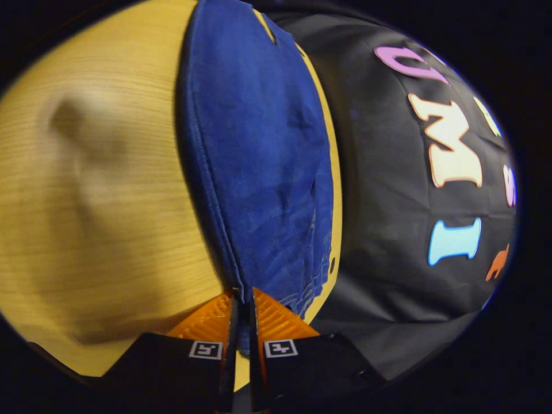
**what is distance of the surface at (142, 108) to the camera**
5.8cm.

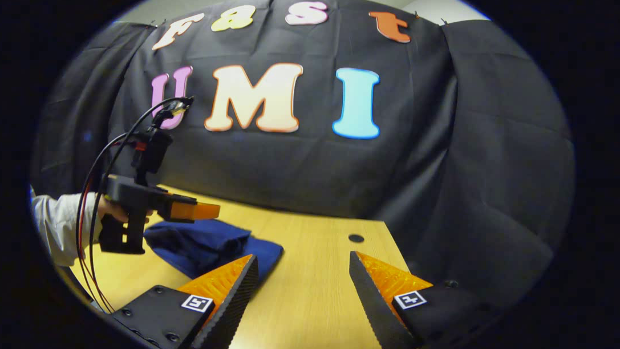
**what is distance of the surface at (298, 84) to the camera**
57.9cm.

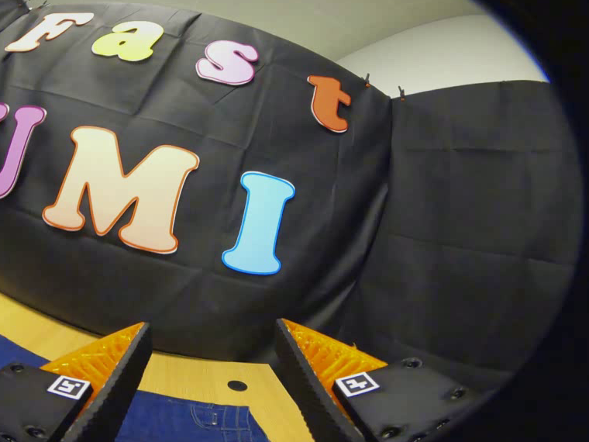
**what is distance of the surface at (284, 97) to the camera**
68.7cm.

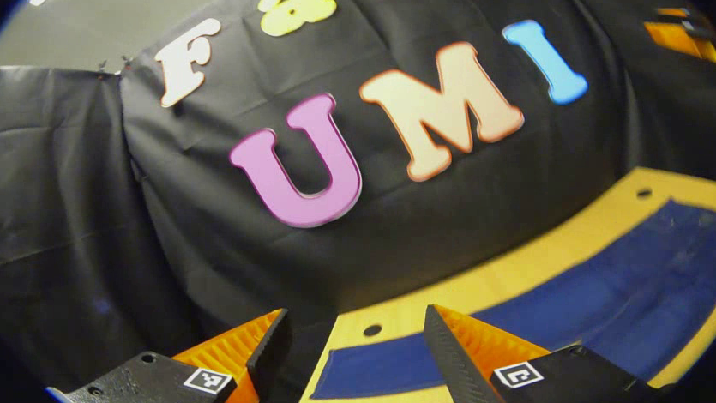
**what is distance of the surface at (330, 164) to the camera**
68.3cm.

